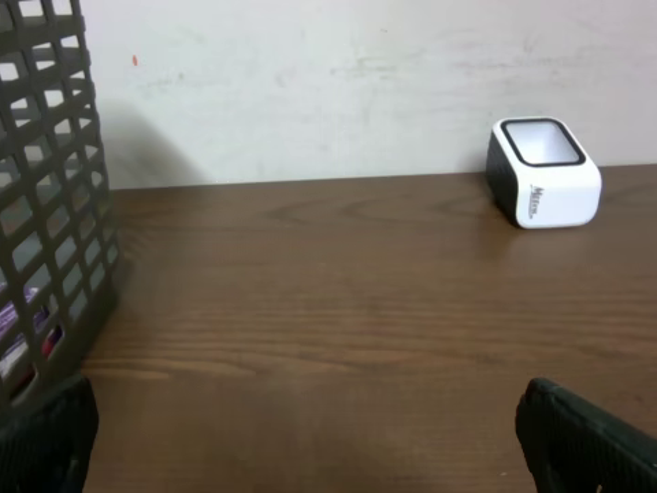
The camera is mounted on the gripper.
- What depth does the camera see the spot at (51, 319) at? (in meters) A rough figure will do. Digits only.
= 0.28
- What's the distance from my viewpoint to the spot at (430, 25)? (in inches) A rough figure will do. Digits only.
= 21
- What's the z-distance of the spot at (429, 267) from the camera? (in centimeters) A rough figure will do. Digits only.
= 43
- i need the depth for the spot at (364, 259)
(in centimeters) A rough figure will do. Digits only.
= 44
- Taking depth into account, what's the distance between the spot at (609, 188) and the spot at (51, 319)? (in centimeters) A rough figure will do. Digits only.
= 62
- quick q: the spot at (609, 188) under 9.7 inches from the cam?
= no
